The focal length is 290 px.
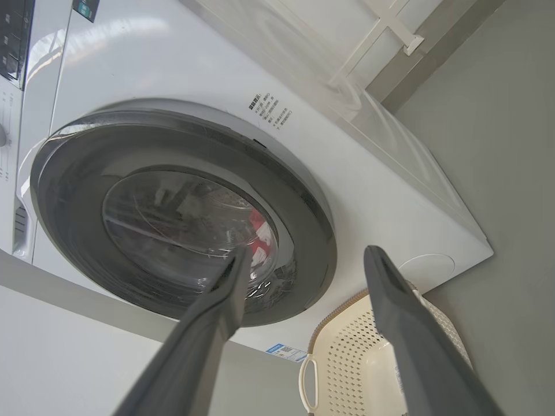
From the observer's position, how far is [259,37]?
1.327 feet

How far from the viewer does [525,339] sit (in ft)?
1.291

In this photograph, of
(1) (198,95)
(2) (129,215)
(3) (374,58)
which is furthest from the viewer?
(3) (374,58)

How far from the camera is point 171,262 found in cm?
61.9

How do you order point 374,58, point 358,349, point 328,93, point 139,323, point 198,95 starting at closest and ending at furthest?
point 198,95, point 328,93, point 358,349, point 374,58, point 139,323

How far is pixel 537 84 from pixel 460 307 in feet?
1.798

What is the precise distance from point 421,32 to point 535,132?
793 mm

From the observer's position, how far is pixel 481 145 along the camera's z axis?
668 mm

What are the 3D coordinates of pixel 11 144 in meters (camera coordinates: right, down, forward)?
(-0.392, -0.094, 0.438)

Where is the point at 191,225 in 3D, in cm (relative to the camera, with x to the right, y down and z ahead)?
(-18.3, 3.8, 61.7)

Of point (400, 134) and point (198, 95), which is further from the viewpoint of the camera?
point (400, 134)

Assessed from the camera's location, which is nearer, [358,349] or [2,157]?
[2,157]

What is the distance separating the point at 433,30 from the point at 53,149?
1242 mm

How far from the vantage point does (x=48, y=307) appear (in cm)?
167.3

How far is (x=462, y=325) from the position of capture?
19.20 inches

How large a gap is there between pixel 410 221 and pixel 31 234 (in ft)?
2.265

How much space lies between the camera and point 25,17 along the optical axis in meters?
0.328

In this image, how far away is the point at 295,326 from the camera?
671mm

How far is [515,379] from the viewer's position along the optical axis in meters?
0.376

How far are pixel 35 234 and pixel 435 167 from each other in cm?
86.7

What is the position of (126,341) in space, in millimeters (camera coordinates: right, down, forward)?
(-938, 831, 1750)

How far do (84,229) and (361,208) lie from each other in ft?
1.490
